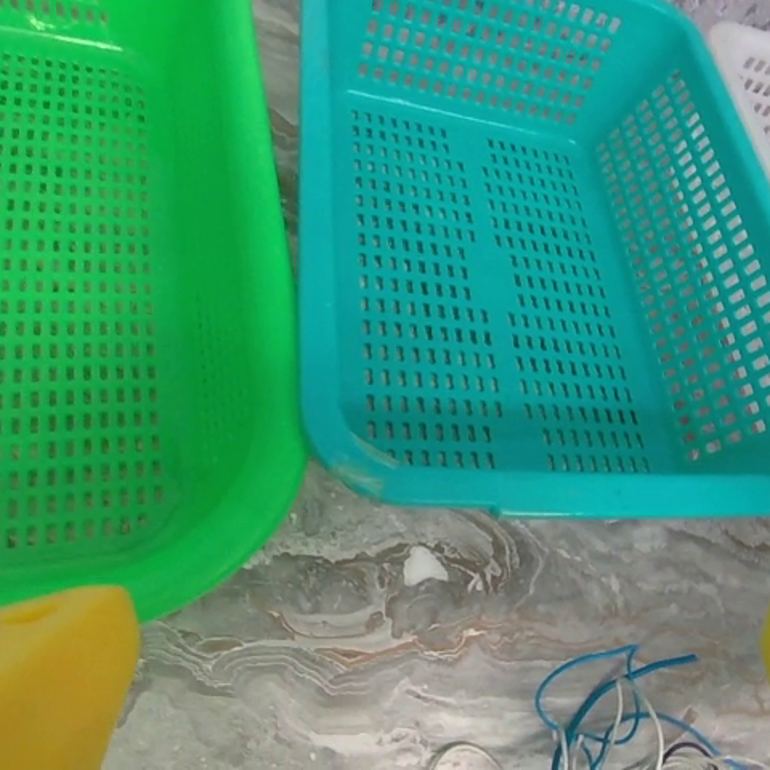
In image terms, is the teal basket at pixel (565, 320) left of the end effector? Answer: No.
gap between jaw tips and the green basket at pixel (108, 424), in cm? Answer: 23.7 centimetres.
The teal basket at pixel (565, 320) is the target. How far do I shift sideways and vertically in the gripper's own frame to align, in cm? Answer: 7.4 centimetres to the right, 6.1 centimetres down.
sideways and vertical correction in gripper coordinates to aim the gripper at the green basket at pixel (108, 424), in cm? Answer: 15.0 centimetres to the left, 6.3 centimetres down.
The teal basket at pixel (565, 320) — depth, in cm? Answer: 39.3 centimetres.
